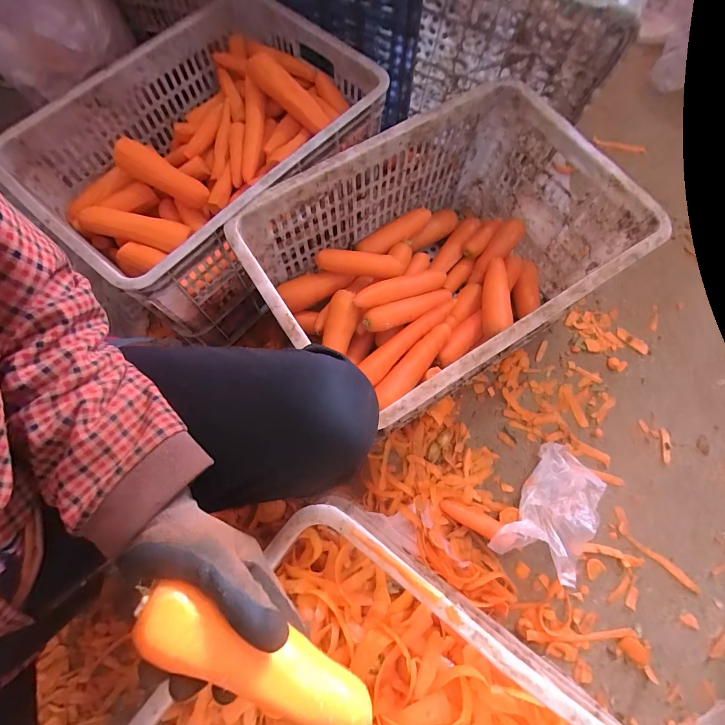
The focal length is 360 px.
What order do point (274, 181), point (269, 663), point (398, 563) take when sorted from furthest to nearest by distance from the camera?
point (274, 181) > point (398, 563) > point (269, 663)

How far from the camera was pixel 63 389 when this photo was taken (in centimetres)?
25.6

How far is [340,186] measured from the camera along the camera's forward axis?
1.762 feet

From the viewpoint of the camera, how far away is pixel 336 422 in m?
0.286

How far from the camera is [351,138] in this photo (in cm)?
57.1

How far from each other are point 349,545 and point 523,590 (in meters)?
0.354

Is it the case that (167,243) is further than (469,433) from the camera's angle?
No

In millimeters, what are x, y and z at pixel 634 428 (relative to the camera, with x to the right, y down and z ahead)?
(509, 124, 679)

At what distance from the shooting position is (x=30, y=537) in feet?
0.915

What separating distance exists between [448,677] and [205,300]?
57.4cm

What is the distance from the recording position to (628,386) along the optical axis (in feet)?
2.306

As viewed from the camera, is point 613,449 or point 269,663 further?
point 613,449

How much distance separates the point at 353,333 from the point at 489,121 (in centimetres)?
41.5

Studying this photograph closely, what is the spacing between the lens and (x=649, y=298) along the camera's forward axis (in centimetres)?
76.0

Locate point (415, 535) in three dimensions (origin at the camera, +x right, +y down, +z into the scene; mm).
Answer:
(86, 281, 587)

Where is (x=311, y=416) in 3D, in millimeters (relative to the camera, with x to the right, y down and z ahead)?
(-40, 42, 283)

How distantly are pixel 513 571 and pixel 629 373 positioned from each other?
43.7cm

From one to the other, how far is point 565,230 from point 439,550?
574 mm

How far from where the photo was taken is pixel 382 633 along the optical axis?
0.409 meters

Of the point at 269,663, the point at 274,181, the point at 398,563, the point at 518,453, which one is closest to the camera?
the point at 269,663

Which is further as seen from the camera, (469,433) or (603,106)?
(603,106)

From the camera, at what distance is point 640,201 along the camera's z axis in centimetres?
50.6

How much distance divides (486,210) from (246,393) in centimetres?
65.2
